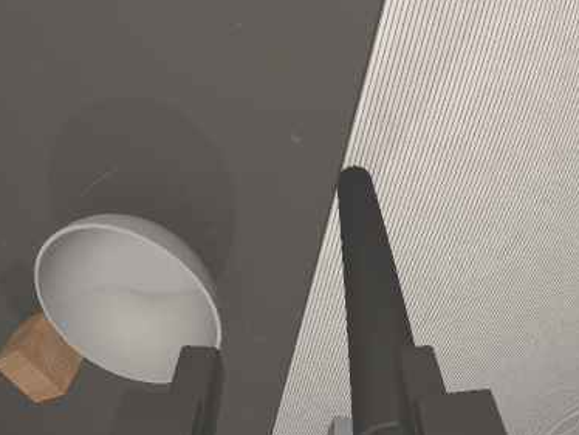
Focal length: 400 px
Estimate the camera's range to the cube at [39, 359]. Round it. Say it as you would aloud. Thirty centimetres
depth from camera for the point at [47, 352]
Round it. Say it as you would aloud. Thirty-one centimetres
What's the depth to the bowl at [127, 294]? Round it. Say it as you would aloud. Thirty-one centimetres
What's the depth of the point at [144, 239] in this frame? Round it. Say it as you would aloud. Twenty-two centimetres
At what distance from the camera does the point at [285, 421] appear? Round it. Say it as you would aloud. One hundred fifty-one centimetres
